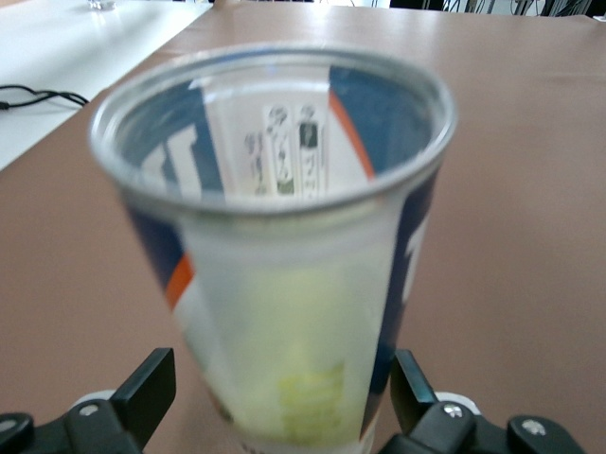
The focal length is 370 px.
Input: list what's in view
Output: Plastic cup, brown tabletop, black gripper fingers, black cables, white surface
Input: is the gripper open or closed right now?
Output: It's open, with the two fingers spread apart.
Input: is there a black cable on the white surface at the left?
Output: Yes, a black cable lies on the white surface there.
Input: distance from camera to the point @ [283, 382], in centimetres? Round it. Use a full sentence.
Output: Looking through the camera, the point @ [283, 382] is about 12 cm away.
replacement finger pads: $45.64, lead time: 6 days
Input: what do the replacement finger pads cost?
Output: The replacement finger pads cost $45.64.
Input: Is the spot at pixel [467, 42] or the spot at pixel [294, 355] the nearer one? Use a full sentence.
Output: For the spot at pixel [467, 42] versus the spot at pixel [294, 355], closer to the camera is the spot at pixel [294, 355].
